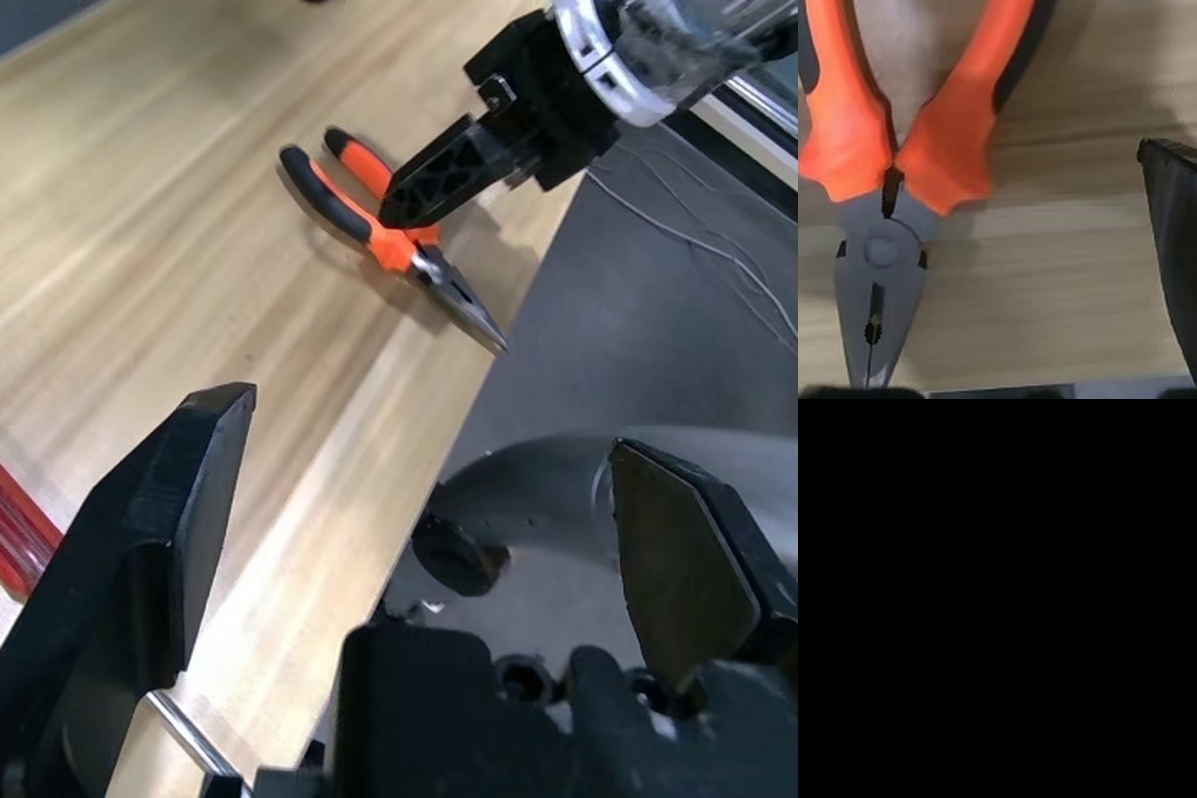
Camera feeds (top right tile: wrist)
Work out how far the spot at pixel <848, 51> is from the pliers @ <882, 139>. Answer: ~2.1 centimeters
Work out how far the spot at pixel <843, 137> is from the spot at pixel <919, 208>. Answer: ~2.4 centimeters
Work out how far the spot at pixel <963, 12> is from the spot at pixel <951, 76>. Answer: ~2.0 centimeters
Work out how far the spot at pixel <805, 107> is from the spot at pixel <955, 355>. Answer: ~8.3 centimeters
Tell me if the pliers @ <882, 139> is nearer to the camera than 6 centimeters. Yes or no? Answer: no
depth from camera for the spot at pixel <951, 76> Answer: ~14.2 centimeters
